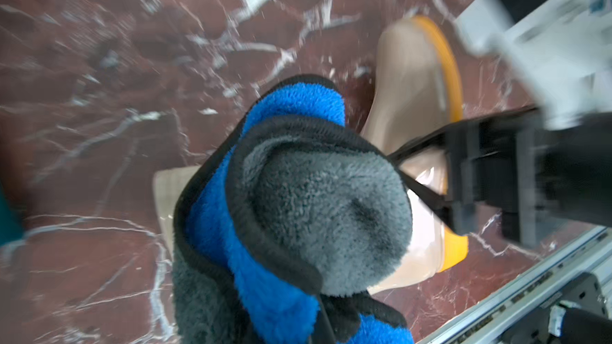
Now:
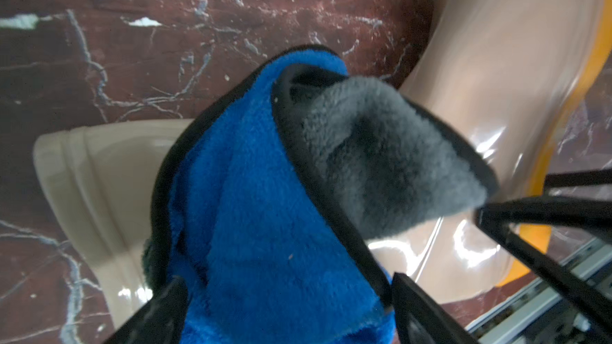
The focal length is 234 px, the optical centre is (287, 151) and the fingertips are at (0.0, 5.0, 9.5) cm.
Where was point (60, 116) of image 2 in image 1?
[164, 162]
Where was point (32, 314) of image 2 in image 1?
[137, 280]
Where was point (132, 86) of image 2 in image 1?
[200, 145]
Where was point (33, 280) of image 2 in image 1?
[140, 258]
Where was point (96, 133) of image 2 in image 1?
[183, 172]
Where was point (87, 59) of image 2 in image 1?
[179, 132]
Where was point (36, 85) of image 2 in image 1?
[155, 146]
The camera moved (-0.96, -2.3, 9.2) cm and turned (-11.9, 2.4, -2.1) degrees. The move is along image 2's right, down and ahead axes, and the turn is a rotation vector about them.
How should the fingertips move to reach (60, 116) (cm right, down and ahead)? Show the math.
Match in image 1: (164, 162)
Lens distortion: small
With the camera's turn undone = (164, 162) rotated by (11.9, -2.4, 2.1) degrees = (150, 108)
Shift in x = 150 - 60 = 90 px
Pixels from centre = 150 - 287 = -137 px
Depth = (focal length · move right - pixels from centre · move ahead) / shift = (234 · (-0.96) - (-137) · 9.2) / 90 = (-224.64 - (-1260.4)) / 90 = 1035.76 / 90 = 11.5 cm
Right of the camera = (x - centre x) · depth / focal length = (60 - 287) · 11.5 / 234 = -11.2 cm
Down from the camera = (y - centre y) · depth / focal length = (116 - 151) · 11.5 / 234 = -1.7 cm
Offset = (right, down, depth) - fingertips = (-11.2, -1.7, 11.5) - (0.0, 5.0, 9.5) = (-11.2, -6.7, 2.0) cm
Would the fingertips close on that exact spot? no
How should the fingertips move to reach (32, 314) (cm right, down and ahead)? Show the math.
Match in image 1: (137, 280)
Lens distortion: small
With the camera's turn undone = (137, 280) rotated by (11.9, -2.4, 2.1) degrees = (133, 220)
Shift in x = 133 - 32 = 101 px
Pixels from centre = 133 - 287 = -154 px
Depth = (focal length · move right - pixels from centre · move ahead) / shift = (234 · (-0.96) - (-154) · 9.2) / 101 = (-224.64 - (-1416.8)) / 101 = 1192.16 / 101 = 11.8 cm
Right of the camera ≈ -13.0 cm
Down from the camera ≈ 7.7 cm
Offset = (right, down, depth) - fingertips = (-13.0, 7.7, 11.8) - (0.0, 5.0, 9.5) = (-13.0, 2.7, 2.3) cm
Would the fingertips close on that exact spot? no
